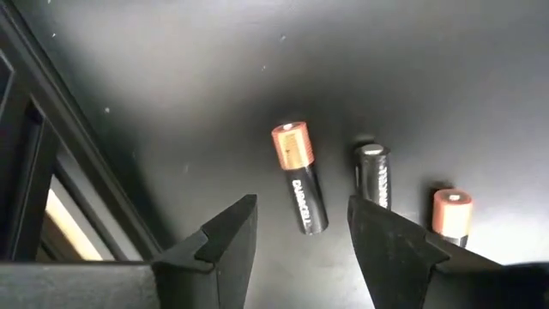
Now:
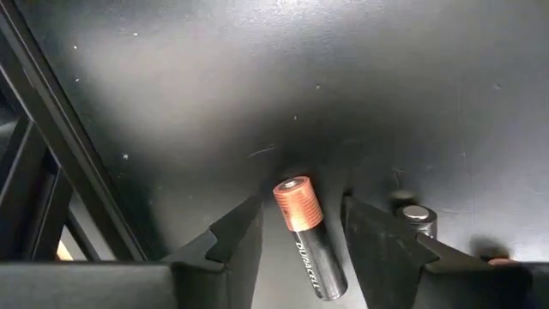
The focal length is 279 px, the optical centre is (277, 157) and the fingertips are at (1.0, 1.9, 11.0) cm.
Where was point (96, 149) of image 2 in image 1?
[80, 106]
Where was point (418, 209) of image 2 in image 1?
[375, 146]
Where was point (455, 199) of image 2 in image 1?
[408, 140]
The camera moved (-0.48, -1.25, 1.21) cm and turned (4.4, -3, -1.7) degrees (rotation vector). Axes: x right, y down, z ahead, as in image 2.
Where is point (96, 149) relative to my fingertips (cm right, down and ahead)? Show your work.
In image 1: (80, 106)
Lens distortion: small
Without the rotation = (80, 106) rotated by (-4.4, 3, 1.7) degrees = (104, 124)
Shift in y = 124 − 149 = -25 px
Pixels from centre = 124 − 157 = -33 px
Depth = (focal length × move down − pixels from centre × move ahead) / shift = (279 × (-1.25) − (-33) × 1.21) / (-25) = (-348.75 − (-39.93)) / (-25) = -308.82 / (-25) = 12.4 cm
Right of the camera = (x − centre x) × depth / focal length = (96 − 277) × 12.4 / 279 = -8.0 cm
Down from the camera = (y − centre y) × depth / focal length = (149 − 157) × 12.4 / 279 = -0.4 cm
From the fingertips = (right, down, depth) − fingertips = (-8.0, -0.4, 12.4) − (1.0, 1.9, 11.0) = (-9.0, -2.3, 1.4) cm
If I closed now, would that point be between the fingertips? no
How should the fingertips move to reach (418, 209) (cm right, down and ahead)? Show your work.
In image 1: (375, 146)
Lens distortion: small
Without the rotation = (375, 146) rotated by (-4.4, 3, 1.7) degrees = (392, 171)
Shift in y = 171 − 209 = -38 px
Pixels from centre = 171 − 157 = 14 px
Depth = (focal length × move down − pixels from centre × move ahead) / shift = (279 × (-1.25) − 14 × 1.21) / (-38) = (-348.75 − 16.94) / (-38) = -365.69 / (-38) = 9.6 cm
Right of the camera = (x − centre x) × depth / focal length = (418 − 277) × 9.6 / 279 = 4.9 cm
Down from the camera = (y − centre y) × depth / focal length = (209 − 157) × 9.6 / 279 = 1.8 cm
From the fingertips = (right, down, depth) − fingertips = (4.9, 1.8, 9.6) − (1.0, 1.9, 11.0) = (3.9, -0.1, -1.4) cm
If I closed now, would that point be between the fingertips? maybe
